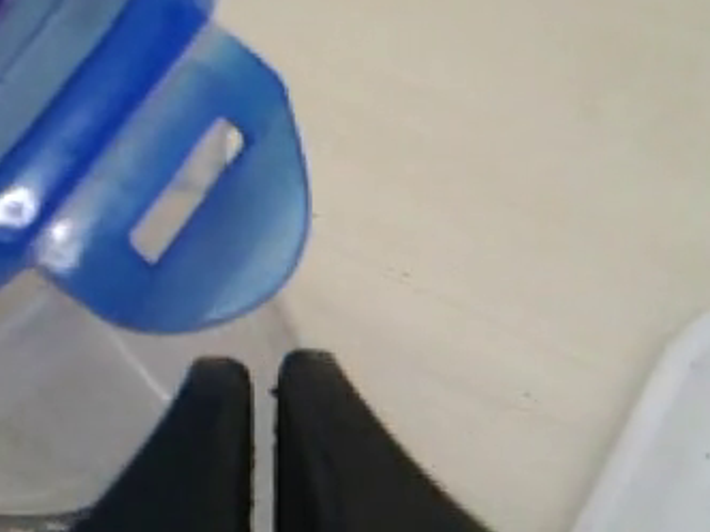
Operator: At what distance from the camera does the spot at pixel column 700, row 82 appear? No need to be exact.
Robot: About 32 cm.
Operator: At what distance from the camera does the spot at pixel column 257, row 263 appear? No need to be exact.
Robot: About 12 cm.
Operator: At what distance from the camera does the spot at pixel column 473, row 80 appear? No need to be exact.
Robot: About 33 cm.
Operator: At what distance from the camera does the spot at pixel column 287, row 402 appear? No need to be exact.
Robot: About 10 cm.
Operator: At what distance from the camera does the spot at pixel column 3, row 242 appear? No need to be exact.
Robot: About 10 cm.
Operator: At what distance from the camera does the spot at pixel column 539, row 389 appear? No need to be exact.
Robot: About 28 cm.
